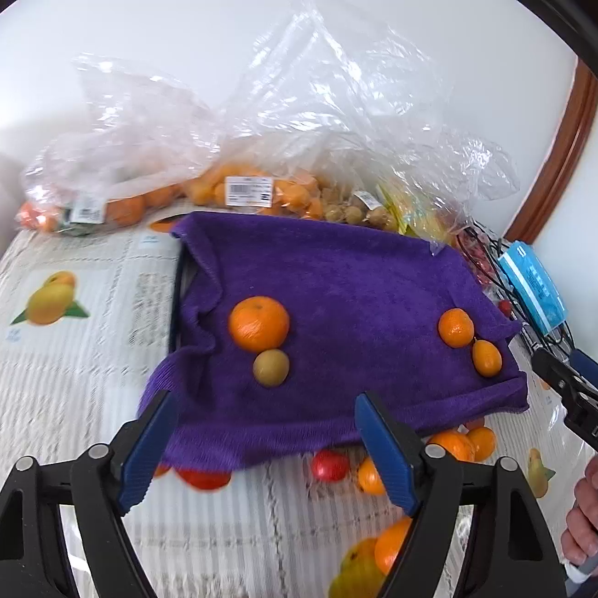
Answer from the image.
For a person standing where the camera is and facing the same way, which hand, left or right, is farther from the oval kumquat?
Left
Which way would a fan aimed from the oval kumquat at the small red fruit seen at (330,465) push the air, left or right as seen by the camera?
Left
